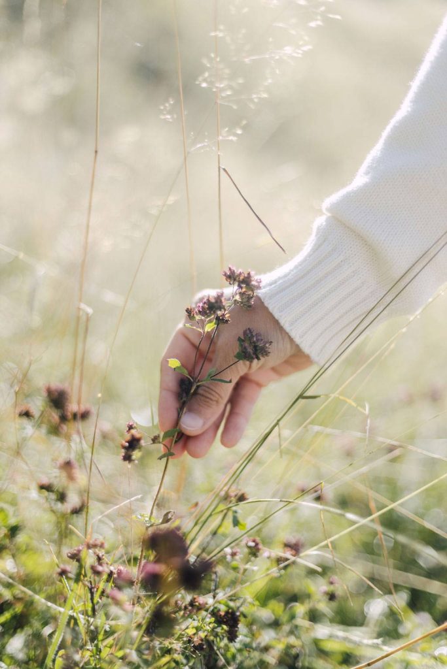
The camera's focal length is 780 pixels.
I want to know how far the spot at pixel (8,535) is from the camera.
23.7in, roughly.
Tell me the distance between the camera and the wildflower cluster at (171,563).
20.9in.
The wildflower cluster at (171,563) and the picked flower sprig at (211,324): distance?
Straight line: 6.5in.
Depth comparison between the picked flower sprig and the spot at pixel (322,268): which is farther?
Probably the spot at pixel (322,268).
Give me the direct distance from the spot at pixel (322,268) to the spot at pixel (8,535).
About 13.1in.
How far back from the lens is the spot at pixel (294,293)?
Somewhere near 25.7in.
